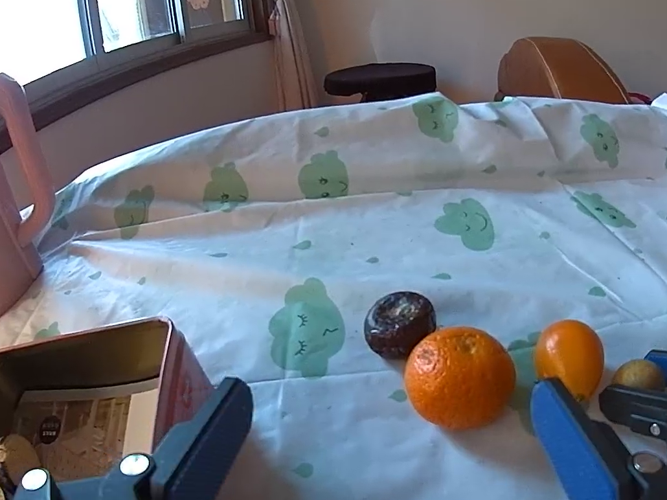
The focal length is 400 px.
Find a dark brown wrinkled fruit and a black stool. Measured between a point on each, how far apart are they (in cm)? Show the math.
Dark brown wrinkled fruit: pixel (400, 322), depth ≈ 18.9 cm
Black stool: pixel (380, 79), depth ≈ 181.0 cm
Offset in the image plane ≈ 100.0 cm
Depth offset = 181.0 - 18.9 = 162.1 cm
Distance = √(offset in the image plane² + depth offset²) = √(100.0² + 162.1²) = 190.5 cm
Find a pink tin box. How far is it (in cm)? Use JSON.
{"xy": [78, 383], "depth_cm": 17.2}
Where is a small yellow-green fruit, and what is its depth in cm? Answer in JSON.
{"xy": [638, 374], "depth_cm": 15.1}
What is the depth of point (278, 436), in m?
0.163
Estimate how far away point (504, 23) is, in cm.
194.4
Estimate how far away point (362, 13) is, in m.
2.050
